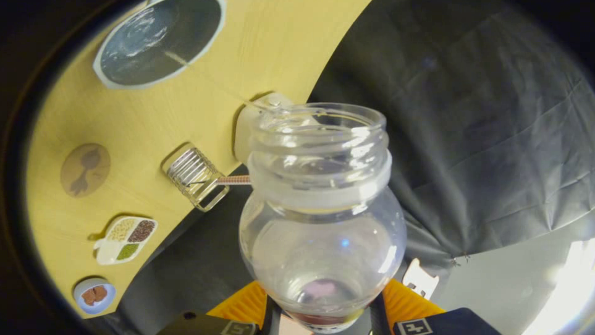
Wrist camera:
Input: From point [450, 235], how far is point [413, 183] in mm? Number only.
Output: 449
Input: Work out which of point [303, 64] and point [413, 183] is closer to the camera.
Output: point [303, 64]
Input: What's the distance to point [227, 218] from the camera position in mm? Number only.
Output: 653
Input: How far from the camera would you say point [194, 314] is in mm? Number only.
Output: 60
